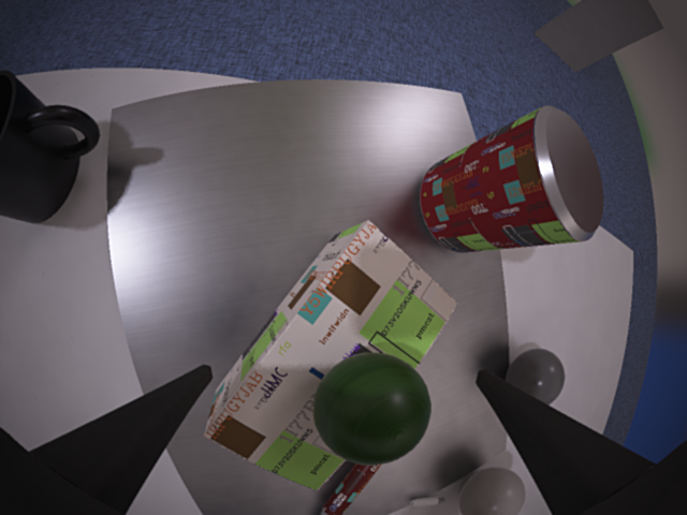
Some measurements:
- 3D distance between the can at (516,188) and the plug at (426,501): 10.4 inches
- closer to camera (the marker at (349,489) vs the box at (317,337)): The box
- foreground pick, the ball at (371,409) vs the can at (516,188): The ball
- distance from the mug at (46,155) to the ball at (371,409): 8.1 inches
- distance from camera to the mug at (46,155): 3.7 inches
